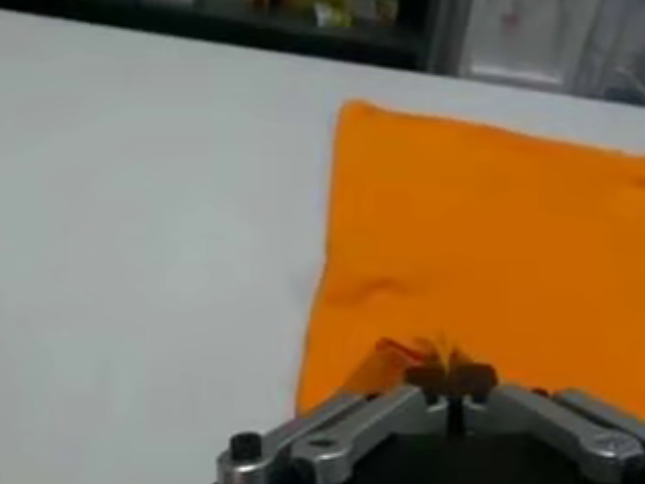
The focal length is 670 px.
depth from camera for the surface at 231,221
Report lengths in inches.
Its depth is about 16.7 inches.

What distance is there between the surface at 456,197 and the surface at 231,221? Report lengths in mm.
approx 156 millimeters

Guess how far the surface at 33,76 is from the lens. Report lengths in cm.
54.8 centimeters from the camera.

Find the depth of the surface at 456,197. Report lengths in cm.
The depth is 46.5 centimeters.

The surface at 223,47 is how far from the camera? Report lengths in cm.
It's roughly 63.8 centimeters from the lens.

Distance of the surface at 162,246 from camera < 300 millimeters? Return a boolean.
false

